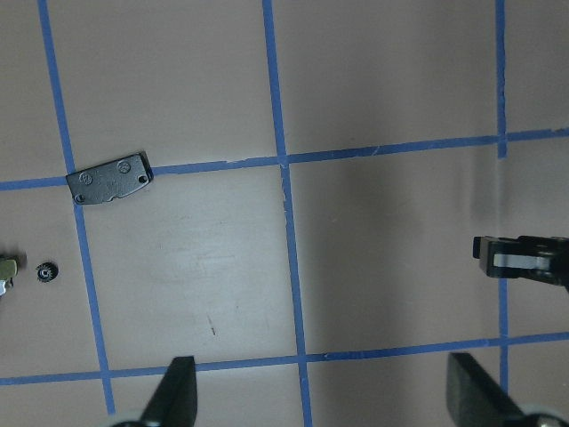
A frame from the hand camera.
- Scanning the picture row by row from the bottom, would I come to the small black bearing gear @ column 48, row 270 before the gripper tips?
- No.
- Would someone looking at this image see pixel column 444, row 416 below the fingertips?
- Yes.
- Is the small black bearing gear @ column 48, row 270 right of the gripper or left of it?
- Left.
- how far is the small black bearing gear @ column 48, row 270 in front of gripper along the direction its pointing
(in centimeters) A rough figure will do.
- 31 cm.
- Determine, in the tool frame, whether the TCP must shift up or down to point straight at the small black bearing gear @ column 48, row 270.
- Down.
